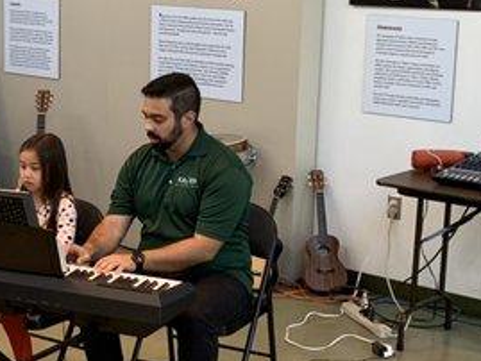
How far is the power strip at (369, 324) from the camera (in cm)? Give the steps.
Edges: (342, 303), (391, 339)
Actual size ~ 26.0 cm
Apparent size = sqrt((391 - 342)**2 + (339 - 303)**2) = 61 px
Focal length ~ 1290 px
Depth = focal length * actual size / apparent size = 1290 * 26.0 / 61 = 549.8 cm
